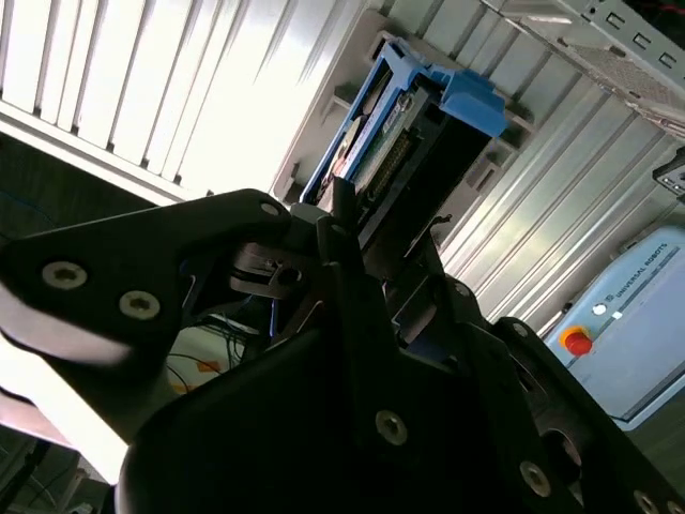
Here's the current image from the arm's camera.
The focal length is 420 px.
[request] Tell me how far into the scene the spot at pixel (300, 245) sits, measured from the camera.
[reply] About 11.2 centimetres.
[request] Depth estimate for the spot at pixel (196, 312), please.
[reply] About 9.8 centimetres.
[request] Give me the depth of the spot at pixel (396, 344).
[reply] About 8.4 centimetres.
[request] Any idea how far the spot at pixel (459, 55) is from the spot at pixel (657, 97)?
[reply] About 17.3 centimetres.
